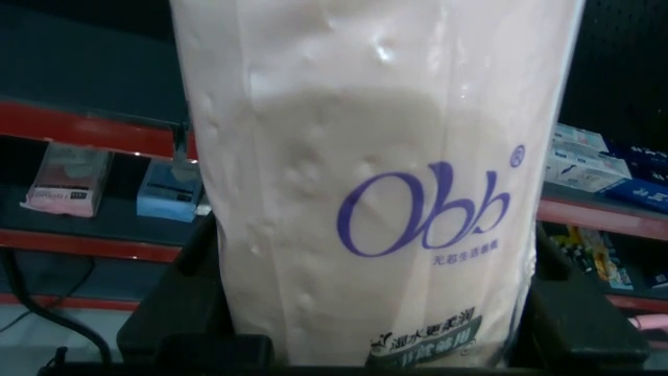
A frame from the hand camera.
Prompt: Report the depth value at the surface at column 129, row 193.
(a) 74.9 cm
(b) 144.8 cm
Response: (a)

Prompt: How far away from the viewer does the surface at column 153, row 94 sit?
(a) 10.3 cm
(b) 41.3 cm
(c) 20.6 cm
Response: (b)

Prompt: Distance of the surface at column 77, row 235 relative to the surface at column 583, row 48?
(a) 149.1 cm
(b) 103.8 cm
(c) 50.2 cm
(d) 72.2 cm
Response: (b)

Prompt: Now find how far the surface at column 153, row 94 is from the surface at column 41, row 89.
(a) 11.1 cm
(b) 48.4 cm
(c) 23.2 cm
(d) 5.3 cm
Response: (a)

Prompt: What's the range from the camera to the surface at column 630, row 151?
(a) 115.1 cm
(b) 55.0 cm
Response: (b)

